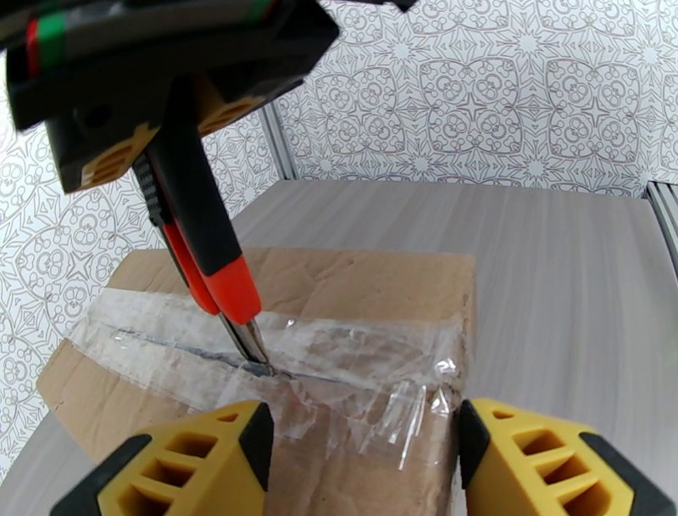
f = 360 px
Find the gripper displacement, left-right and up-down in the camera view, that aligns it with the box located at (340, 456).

0.7 cm to the left, 1.3 cm down

